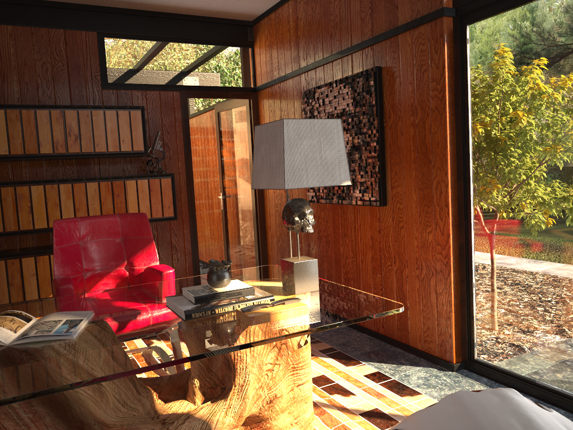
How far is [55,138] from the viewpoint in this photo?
3.63m

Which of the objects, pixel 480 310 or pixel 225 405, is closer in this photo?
pixel 225 405

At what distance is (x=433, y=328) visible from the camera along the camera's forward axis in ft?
9.51

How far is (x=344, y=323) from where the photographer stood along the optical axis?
5.64 ft

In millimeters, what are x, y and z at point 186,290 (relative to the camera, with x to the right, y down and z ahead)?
(-407, 307, 2010)

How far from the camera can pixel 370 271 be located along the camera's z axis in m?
3.39

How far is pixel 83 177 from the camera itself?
4.03m

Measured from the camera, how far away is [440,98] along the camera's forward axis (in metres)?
2.70

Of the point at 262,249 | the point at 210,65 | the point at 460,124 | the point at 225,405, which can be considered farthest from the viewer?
the point at 262,249

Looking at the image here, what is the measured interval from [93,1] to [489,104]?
3.12m

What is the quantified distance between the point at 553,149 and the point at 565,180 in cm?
15

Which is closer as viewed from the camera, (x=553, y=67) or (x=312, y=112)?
(x=553, y=67)

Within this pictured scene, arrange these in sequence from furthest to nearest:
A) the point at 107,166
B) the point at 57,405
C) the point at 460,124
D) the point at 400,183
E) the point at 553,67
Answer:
the point at 107,166, the point at 400,183, the point at 460,124, the point at 553,67, the point at 57,405

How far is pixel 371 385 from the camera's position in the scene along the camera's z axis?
8.69 ft

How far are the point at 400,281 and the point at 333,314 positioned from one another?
143 cm

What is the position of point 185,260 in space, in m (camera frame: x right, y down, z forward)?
(-0.91, 0.41, 4.46)

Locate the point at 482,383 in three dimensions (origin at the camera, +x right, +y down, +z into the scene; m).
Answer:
(1.03, 0.88, 2.61)

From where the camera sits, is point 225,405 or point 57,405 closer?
point 57,405

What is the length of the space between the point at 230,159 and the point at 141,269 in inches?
88.9

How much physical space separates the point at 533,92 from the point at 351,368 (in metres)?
1.75

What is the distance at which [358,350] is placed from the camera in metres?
3.17

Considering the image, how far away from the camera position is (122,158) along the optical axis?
4166mm

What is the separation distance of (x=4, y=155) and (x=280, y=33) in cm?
234
